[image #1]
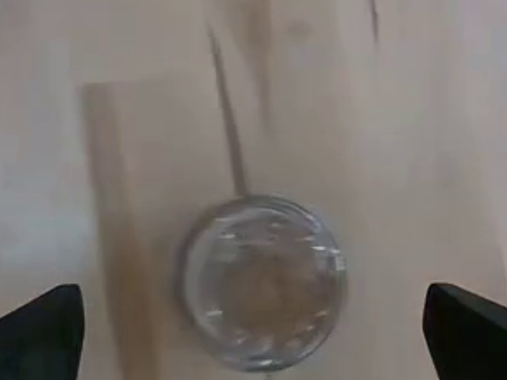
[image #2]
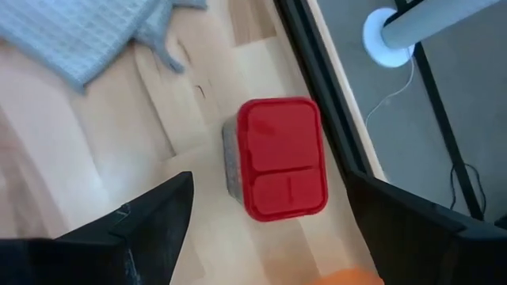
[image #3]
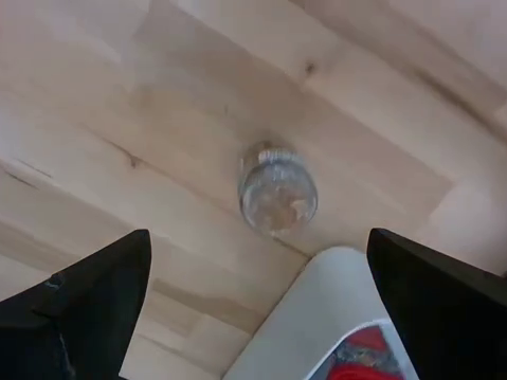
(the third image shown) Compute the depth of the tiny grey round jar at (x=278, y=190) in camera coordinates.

~167 mm

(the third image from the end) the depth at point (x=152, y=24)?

~175 mm

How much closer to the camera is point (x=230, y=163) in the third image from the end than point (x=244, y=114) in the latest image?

33 mm

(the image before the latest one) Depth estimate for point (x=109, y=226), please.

~62 mm

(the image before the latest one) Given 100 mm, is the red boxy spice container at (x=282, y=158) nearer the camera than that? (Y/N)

N

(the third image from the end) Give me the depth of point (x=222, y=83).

~177 mm

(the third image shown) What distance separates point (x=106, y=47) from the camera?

~190 mm

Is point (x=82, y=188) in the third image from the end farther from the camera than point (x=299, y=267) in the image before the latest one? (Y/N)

N

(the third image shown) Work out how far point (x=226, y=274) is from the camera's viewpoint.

~255 mm

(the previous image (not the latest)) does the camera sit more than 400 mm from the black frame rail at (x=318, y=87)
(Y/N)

N

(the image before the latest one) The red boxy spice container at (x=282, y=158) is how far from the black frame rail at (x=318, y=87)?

~115 mm

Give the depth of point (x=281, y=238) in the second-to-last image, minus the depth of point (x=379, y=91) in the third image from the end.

33 mm

